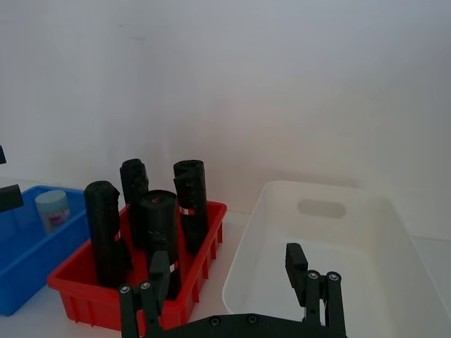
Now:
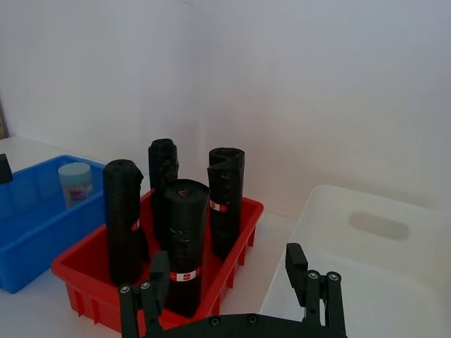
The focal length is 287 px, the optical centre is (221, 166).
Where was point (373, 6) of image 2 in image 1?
[290, 34]
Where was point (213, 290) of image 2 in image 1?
[190, 277]
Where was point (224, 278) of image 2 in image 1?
[198, 270]
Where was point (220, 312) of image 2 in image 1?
[201, 301]
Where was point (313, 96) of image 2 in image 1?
[255, 108]
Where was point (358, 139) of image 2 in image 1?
[297, 139]
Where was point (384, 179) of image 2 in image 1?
[322, 170]
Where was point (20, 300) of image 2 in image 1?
[17, 320]
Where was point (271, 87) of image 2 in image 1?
[221, 104]
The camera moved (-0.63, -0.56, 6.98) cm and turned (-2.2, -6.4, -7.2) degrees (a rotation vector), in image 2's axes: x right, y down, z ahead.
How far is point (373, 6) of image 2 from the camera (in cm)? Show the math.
In image 1: (290, 34)
Lens distortion: small
Without the rotation = (290, 34) rotated by (2.2, 6.4, 7.2) degrees = (344, 27)
Shift in x = 344 - 373 = -29 px
Pixels from centre = 344 - 221 = 123 px
Depth = (focal length × move right - pixels from centre × move ahead) / shift = (287 × (-0.63) - 123 × 6.98) / (-29) = (-180.81 - 858.54) / (-29) = -1039.35 / (-29) = 35.8 cm
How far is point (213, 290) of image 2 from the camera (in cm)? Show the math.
In image 1: (190, 277)
Lens distortion: small
Without the rotation = (190, 277) rotated by (2.2, 6.4, 7.2) degrees = (210, 261)
Shift in y = 261 - 290 = -29 px
Pixels from centre = 261 - 166 = 95 px
Depth = (focal length × move down - pixels from centre × move ahead) / shift = (287 × (-0.56) - 95 × 6.98) / (-29) = (-160.72 - 663.1) / (-29) = -823.82 / (-29) = 28.4 cm
